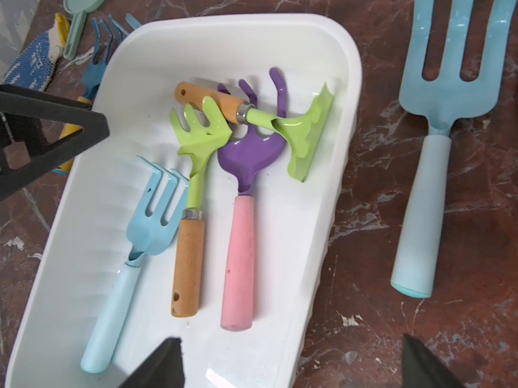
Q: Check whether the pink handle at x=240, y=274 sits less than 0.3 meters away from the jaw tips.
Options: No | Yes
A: Yes
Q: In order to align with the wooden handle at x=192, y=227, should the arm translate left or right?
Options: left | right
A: left
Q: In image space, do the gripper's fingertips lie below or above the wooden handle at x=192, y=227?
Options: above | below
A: below
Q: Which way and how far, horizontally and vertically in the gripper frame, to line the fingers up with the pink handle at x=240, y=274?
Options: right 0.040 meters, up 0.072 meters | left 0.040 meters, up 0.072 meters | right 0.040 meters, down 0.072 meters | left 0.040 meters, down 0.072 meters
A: left 0.040 meters, down 0.072 meters
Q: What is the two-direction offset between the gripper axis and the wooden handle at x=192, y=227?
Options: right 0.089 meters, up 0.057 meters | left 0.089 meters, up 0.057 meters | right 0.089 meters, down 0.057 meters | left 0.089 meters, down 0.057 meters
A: left 0.089 meters, down 0.057 meters
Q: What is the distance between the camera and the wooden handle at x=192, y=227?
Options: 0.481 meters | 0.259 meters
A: 0.259 meters
